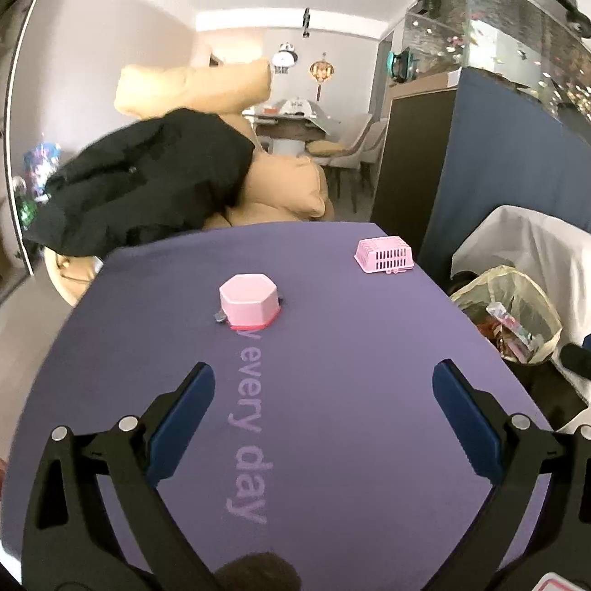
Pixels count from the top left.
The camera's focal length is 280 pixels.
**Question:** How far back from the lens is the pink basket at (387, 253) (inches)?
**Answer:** Approximately 15.6 in.

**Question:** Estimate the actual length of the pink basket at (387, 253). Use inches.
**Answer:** 3.4 in or so.

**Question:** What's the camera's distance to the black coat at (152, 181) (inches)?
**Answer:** Roughly 18.8 in.

